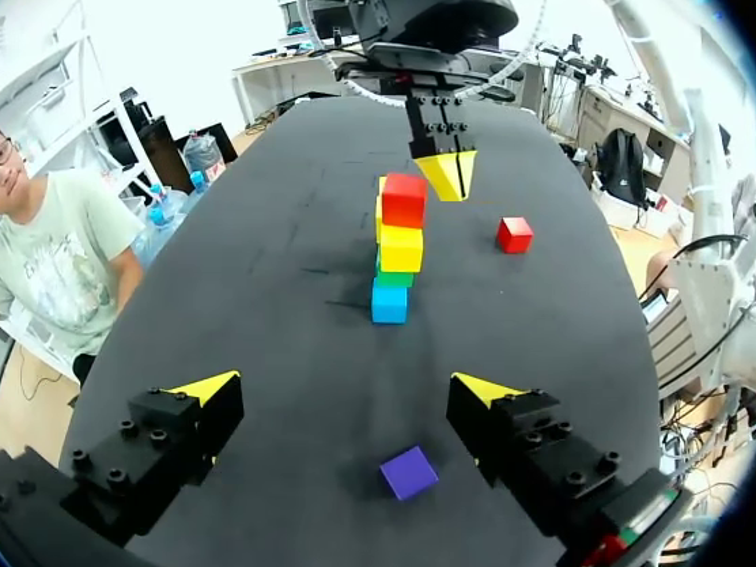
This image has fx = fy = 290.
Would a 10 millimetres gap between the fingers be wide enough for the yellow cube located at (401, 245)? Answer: nope
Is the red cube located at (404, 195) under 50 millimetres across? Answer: yep
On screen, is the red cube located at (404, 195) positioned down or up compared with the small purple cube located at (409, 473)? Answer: up
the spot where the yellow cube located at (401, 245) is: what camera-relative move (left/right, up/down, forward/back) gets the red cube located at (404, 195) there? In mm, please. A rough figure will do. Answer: left by 0, down by 34, forward by 12
